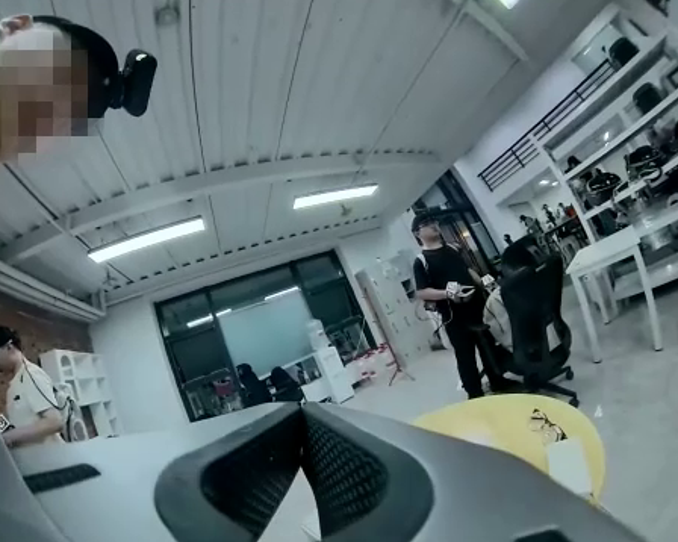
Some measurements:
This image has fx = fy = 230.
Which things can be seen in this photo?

There are people, an office chair, tables, shelves, ceiling lights, a large window and a round yellow surface with glasses on it.

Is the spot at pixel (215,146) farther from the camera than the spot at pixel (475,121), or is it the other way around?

The spot at pixel (475,121).

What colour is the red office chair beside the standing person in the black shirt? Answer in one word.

Black

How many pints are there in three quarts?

There are six pints in three quarts.

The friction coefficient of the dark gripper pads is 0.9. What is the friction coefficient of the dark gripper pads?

The friction coefficient of the dark gripper pads is 0.9.

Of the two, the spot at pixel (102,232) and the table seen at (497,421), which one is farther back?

The spot at pixel (102,232).

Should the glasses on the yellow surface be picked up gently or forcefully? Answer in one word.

Gently

